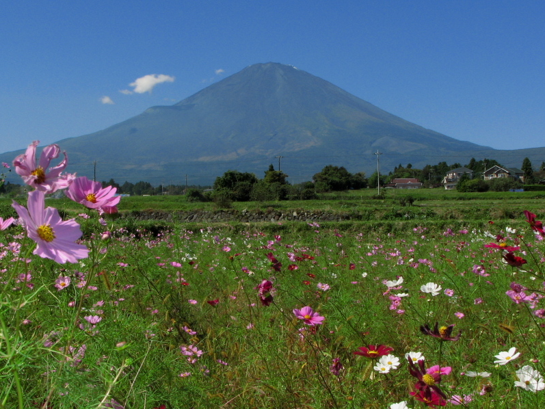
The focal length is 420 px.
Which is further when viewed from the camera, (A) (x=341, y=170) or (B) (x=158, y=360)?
(A) (x=341, y=170)

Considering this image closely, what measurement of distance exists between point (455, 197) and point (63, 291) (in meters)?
30.6

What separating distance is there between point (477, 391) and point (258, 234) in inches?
228

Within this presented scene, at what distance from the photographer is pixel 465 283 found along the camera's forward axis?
2.50 meters

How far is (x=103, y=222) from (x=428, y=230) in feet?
33.1

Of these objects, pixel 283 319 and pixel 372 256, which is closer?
pixel 283 319

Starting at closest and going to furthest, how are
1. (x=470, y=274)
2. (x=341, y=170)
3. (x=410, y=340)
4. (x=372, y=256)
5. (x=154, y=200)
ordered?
1. (x=410, y=340)
2. (x=470, y=274)
3. (x=372, y=256)
4. (x=154, y=200)
5. (x=341, y=170)

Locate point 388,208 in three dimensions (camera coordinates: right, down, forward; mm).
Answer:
(4516, 148, 16269)

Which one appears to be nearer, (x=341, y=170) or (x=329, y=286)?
(x=329, y=286)

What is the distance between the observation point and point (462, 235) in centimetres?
683

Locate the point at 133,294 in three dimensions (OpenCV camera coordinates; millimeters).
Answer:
(-787, 510, 2374)

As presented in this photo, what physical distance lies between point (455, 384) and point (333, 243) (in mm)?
3745

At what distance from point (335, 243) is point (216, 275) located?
2.25 metres

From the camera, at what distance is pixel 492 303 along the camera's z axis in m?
2.36

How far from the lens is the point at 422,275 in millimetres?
2645

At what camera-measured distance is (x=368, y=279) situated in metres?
2.99

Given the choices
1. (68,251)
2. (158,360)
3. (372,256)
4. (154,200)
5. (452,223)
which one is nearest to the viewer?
(68,251)

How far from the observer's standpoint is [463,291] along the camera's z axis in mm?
2335

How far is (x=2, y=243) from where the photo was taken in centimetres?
278

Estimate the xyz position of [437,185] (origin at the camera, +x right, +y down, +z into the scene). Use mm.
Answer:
(23970, -2828, 60925)

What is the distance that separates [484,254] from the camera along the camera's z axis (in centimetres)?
385

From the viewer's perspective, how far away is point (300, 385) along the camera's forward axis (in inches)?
59.1

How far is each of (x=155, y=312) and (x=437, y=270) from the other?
6.20 ft
